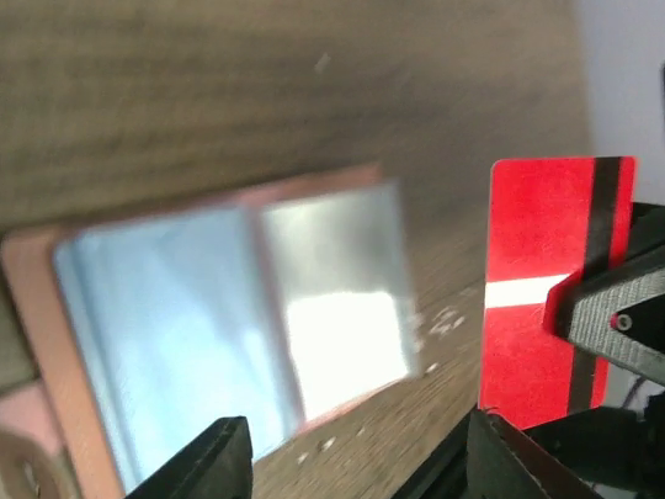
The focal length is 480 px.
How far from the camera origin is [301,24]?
0.23 metres

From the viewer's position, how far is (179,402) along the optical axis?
163 millimetres

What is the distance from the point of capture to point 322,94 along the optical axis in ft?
0.77

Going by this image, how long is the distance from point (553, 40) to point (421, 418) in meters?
0.41

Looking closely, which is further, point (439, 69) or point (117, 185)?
point (439, 69)

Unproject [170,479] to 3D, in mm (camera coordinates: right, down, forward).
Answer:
(-23, 32, 67)

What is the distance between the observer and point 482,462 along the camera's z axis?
2.76 inches

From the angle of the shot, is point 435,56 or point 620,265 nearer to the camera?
point 620,265

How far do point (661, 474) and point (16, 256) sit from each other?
39.3 cm

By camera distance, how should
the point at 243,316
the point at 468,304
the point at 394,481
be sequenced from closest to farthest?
the point at 243,316 < the point at 394,481 < the point at 468,304

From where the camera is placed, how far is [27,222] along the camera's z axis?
0.471 ft

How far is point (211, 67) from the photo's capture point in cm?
19.2

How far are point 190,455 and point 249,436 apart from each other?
1.1cm

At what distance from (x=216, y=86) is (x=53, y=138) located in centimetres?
6.5

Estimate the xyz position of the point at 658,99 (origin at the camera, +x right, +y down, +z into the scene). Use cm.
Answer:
(38.0, -17.5, 54.5)

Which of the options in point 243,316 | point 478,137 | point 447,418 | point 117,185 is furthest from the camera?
point 478,137

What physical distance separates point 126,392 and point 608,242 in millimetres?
158

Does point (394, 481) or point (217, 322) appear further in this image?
point (394, 481)

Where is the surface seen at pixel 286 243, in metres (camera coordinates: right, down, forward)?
(-0.019, -0.002, 0.207)

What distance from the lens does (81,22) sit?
159 mm

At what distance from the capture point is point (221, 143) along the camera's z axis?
193 mm

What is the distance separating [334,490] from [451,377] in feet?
0.38

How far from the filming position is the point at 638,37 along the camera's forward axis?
1.782ft
